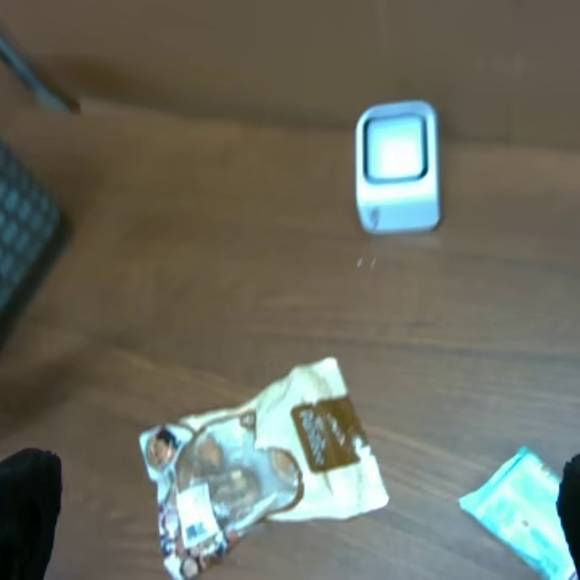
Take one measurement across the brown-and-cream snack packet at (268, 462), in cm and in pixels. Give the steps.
Real size ~ 21.4 cm
Edges: (159, 503), (362, 428)
Size in the image = sqrt((362 - 159)**2 + (503 - 428)**2) = 216 px
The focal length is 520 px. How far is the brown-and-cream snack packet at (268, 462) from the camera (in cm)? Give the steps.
Depth = focal length * real size / size in the image = 520 * 21.4 / 216 = 51.5 cm
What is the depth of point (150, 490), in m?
0.558
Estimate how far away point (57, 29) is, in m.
0.785
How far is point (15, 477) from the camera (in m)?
0.082
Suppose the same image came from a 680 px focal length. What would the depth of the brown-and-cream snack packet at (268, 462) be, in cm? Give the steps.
Depth = focal length * real size / size in the image = 680 * 21.4 / 216 = 67.4 cm
